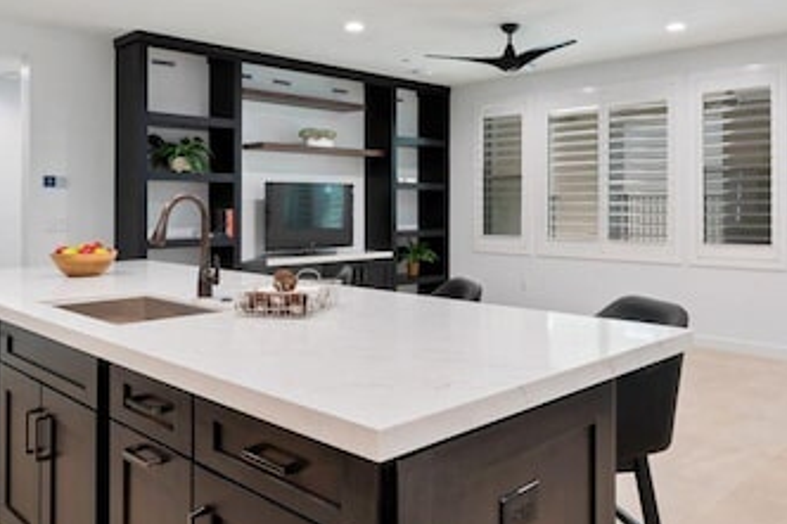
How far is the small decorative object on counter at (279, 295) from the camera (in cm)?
210.2
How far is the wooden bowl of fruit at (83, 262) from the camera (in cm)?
305.8
